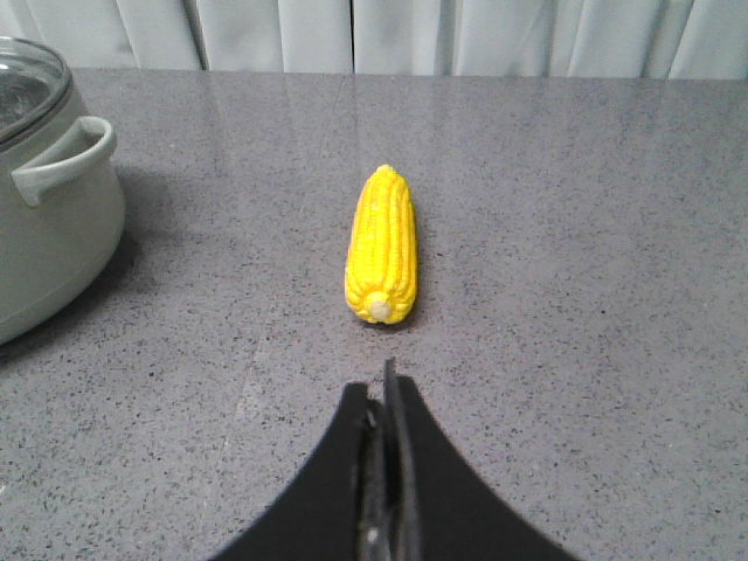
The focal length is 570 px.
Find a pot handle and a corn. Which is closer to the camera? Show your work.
Pot handle: at (44, 174), depth ≈ 33.3 cm
Corn: at (382, 251), depth ≈ 38.8 cm
Depths: 33.3 < 38.8
Closer to the camera: pot handle
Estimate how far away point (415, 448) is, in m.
0.086
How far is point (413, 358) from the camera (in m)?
0.377
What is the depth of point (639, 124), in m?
0.617
